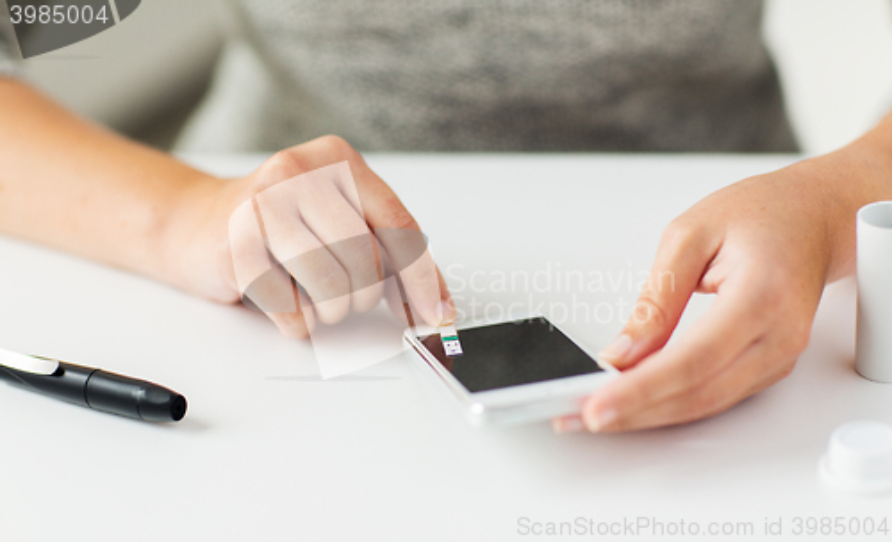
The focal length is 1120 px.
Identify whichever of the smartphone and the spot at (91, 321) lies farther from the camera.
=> spot at (91, 321)
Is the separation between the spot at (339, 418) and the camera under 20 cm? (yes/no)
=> no
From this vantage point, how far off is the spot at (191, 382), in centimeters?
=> 51.3
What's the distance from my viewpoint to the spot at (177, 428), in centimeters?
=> 47.6
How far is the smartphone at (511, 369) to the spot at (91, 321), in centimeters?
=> 23.9
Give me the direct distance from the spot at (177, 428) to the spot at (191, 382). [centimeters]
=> 4.0
